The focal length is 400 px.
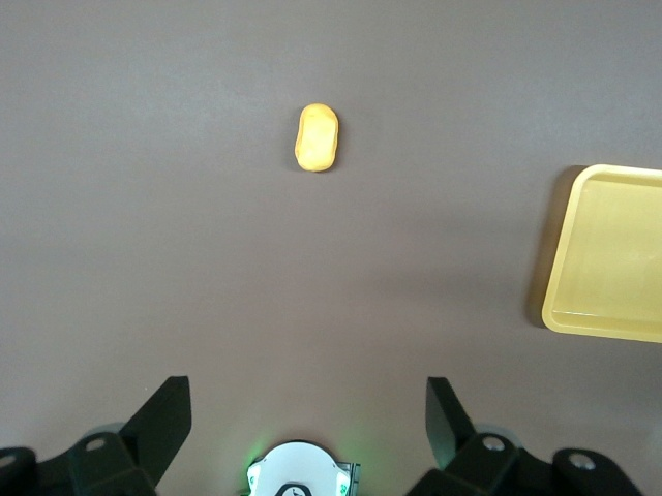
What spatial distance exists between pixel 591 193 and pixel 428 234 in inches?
9.83

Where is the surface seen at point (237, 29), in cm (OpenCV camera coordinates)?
(-13.8, -31.8, 56.7)

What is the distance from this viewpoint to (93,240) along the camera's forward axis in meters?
0.648

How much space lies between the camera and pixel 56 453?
0.746 metres

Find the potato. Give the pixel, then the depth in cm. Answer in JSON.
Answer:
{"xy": [316, 136], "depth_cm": 54.9}

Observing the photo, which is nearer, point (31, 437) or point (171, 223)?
point (171, 223)

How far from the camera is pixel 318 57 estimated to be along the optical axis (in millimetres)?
572

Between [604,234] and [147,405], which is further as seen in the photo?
[604,234]

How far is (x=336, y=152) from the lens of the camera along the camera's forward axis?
0.602 metres

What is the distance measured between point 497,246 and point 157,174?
0.540 metres

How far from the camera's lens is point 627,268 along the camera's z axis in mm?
625

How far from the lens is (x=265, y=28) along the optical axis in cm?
56.6

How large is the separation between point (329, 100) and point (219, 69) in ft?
0.544

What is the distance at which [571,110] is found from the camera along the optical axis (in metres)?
0.574

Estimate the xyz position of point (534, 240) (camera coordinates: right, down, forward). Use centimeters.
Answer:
(31.1, -1.9, 61.9)

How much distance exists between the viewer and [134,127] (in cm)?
60.4

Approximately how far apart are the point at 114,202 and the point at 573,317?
2.492ft
